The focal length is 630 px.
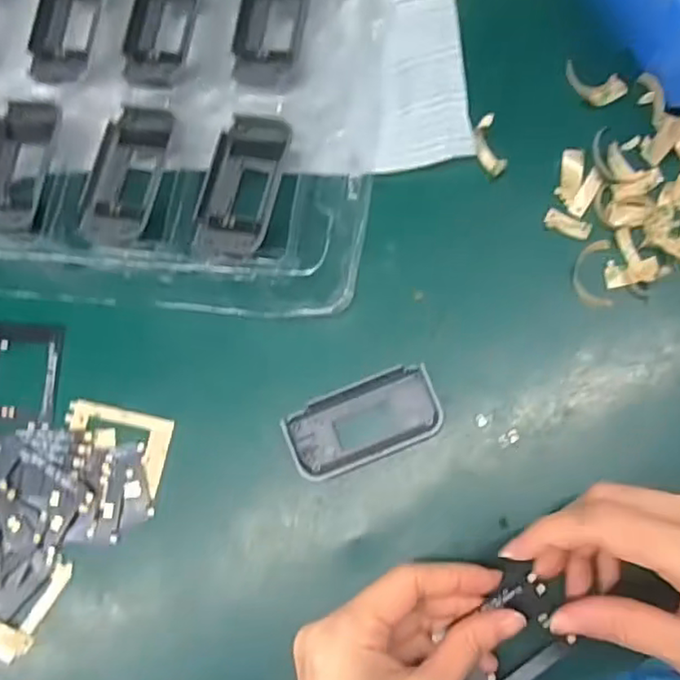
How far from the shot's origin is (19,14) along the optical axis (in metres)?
0.395

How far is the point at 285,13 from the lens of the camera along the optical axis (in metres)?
0.364

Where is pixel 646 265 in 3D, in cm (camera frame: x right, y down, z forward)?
(15.8, -3.7, 30.4)

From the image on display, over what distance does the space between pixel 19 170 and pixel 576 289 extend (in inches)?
11.70

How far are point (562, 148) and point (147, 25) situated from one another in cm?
23.5

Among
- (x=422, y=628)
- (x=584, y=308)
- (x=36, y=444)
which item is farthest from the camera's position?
(x=36, y=444)

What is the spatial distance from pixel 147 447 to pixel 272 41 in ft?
0.734

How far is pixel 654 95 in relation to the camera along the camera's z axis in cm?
32.5

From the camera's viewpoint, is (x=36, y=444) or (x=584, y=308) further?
(x=36, y=444)

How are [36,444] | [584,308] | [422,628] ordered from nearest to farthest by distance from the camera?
[422,628] → [584,308] → [36,444]

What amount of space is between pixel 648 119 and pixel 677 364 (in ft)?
0.436

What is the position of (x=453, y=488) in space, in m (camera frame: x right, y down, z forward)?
(0.059, 0.076, 0.301)

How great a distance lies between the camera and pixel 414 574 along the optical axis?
0.252m

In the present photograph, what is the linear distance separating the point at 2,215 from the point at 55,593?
19.3cm

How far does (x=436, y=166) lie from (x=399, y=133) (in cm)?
2.8

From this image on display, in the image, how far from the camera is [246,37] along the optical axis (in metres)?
0.364

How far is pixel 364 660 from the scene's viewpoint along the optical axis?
229 mm

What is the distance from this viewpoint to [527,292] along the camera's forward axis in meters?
0.316

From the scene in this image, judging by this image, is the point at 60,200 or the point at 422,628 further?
the point at 60,200

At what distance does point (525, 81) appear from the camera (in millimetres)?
341

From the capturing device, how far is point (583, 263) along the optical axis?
312 mm

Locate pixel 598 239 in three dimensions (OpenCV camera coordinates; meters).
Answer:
(0.135, -0.050, 0.313)
